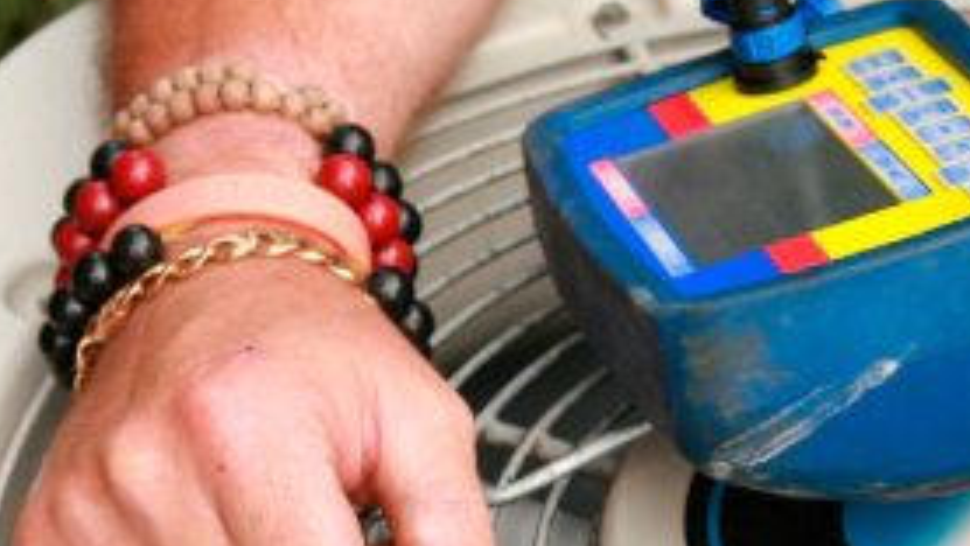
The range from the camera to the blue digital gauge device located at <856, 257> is 29.0 in.
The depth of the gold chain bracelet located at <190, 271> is 33.8 in.
